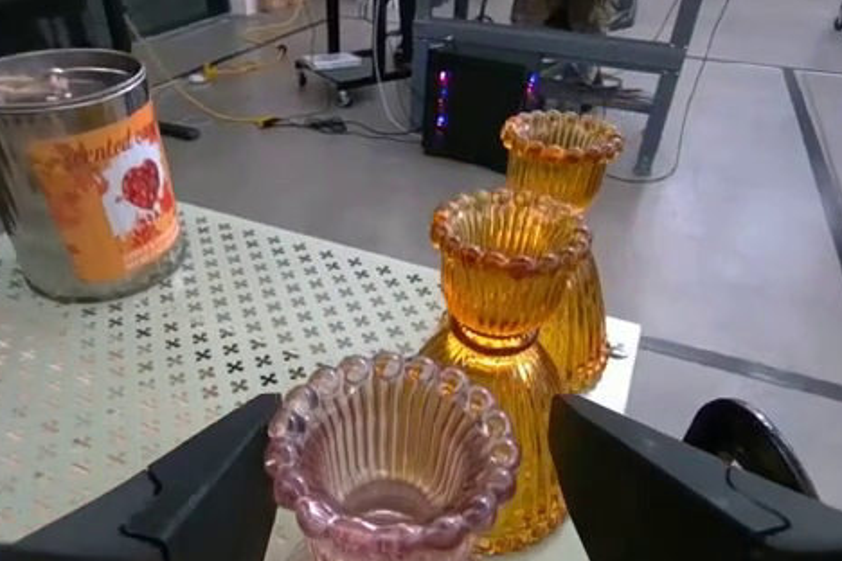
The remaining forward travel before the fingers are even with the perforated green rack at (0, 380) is 10.5 centimeters.
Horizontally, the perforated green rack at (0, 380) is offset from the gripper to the left.
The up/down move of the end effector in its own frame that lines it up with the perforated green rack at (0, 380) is 4.7 centimeters down.
